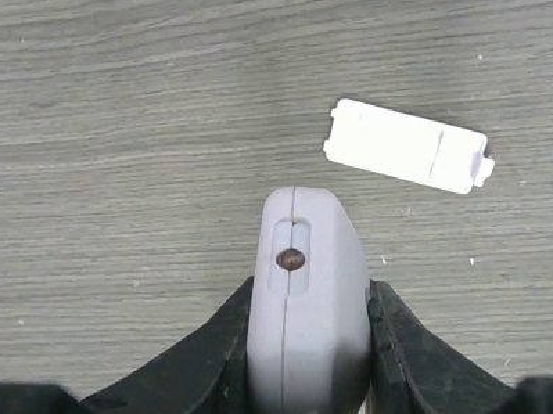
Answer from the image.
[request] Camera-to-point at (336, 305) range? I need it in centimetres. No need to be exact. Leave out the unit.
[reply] 10
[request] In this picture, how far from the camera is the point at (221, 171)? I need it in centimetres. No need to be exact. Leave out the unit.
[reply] 24
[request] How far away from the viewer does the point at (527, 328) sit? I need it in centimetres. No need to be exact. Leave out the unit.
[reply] 24
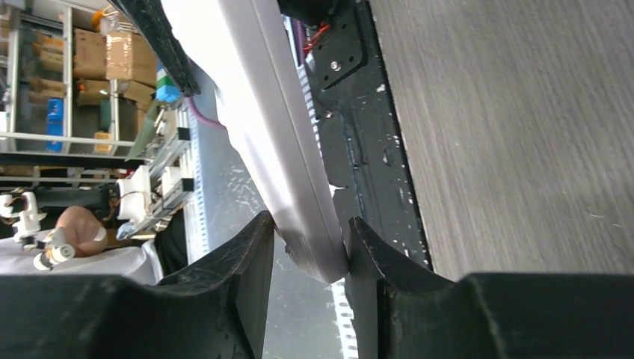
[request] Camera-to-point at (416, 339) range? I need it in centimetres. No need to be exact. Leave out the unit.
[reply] 6
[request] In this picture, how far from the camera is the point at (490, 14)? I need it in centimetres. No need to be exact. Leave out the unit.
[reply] 24
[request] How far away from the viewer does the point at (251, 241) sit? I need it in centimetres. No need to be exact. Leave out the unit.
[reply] 10
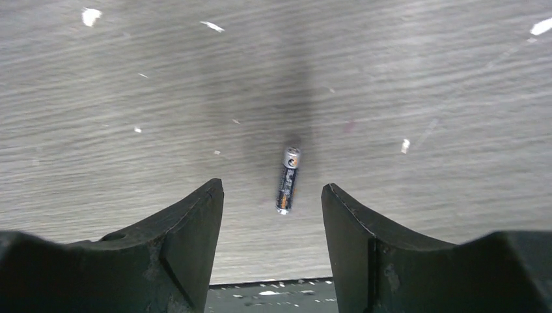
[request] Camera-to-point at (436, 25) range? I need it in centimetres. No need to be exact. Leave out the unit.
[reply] 14
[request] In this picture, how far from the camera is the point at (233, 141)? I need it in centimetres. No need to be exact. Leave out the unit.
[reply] 17
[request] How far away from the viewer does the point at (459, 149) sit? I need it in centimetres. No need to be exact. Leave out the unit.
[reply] 16
